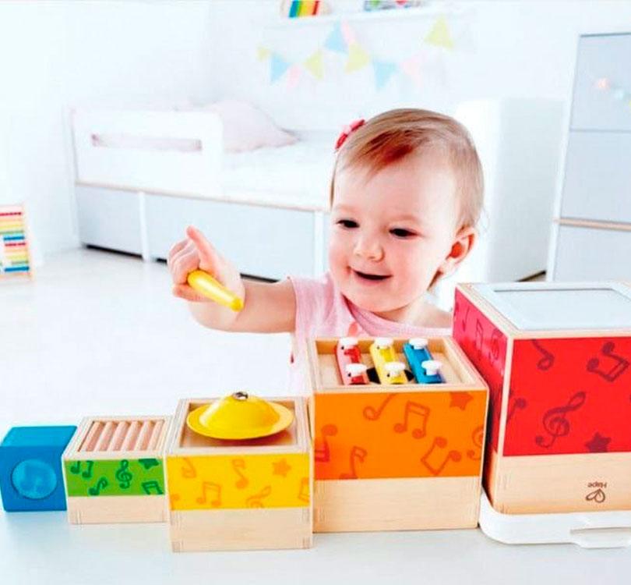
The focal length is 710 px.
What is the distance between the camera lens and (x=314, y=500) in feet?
1.65

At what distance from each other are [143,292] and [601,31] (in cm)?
175

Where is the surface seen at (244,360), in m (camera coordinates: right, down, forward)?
(-0.20, 0.19, 1.96)

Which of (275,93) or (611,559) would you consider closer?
(611,559)

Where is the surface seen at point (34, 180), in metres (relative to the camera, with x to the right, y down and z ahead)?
(-1.26, -0.50, 3.17)

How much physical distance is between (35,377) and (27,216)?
1.19 metres

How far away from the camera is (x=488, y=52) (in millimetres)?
3002

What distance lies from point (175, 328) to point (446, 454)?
1784mm

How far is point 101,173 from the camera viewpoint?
10.6 feet

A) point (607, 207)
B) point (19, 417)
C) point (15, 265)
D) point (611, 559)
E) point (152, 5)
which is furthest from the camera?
point (152, 5)

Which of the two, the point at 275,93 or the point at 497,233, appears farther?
the point at 275,93

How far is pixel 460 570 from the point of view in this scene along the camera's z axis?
47 cm

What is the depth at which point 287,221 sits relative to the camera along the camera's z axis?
2713 mm

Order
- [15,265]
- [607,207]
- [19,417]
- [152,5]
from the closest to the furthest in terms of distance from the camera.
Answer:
[19,417]
[607,207]
[15,265]
[152,5]

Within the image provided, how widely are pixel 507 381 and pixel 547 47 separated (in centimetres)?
275

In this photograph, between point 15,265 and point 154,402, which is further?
point 15,265

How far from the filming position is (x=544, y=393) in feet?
1.58

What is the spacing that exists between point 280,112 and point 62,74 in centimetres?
110

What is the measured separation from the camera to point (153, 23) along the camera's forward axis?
136 inches

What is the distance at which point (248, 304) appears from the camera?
834mm

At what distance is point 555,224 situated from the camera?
2279 mm

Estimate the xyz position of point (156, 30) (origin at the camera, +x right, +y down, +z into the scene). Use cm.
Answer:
(-79, -129, 349)

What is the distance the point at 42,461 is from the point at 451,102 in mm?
2893
